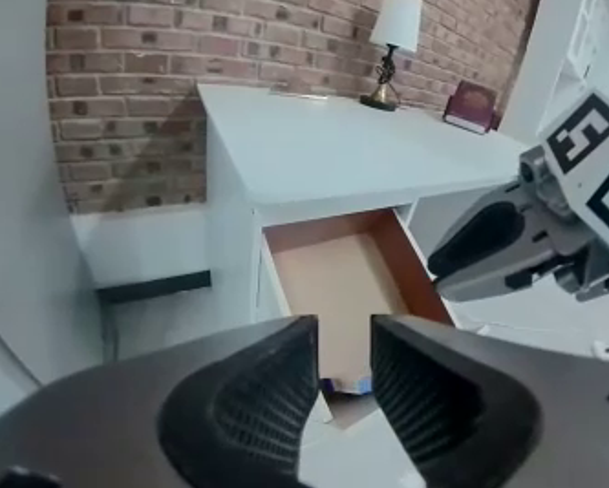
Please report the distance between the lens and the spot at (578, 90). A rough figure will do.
1.24 m.
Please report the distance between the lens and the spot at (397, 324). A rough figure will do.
0.10 m.
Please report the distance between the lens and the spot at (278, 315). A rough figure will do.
0.40 m.
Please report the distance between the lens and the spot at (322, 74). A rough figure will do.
0.78 m.
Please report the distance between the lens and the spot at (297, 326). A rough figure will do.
0.11 m.
